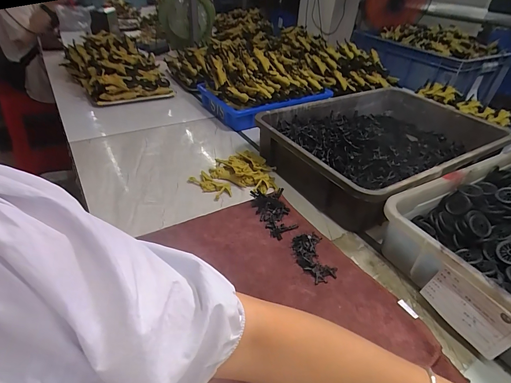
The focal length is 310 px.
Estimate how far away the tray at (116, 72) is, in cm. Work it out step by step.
Edges: (61, 65), (159, 65)
True size ≈ 31.6 cm
Size in pixels = 159 − 61 = 98 px
Depth = focal length × true size / size in pixels = 310 × 31.6 / 98 = 100.0 cm
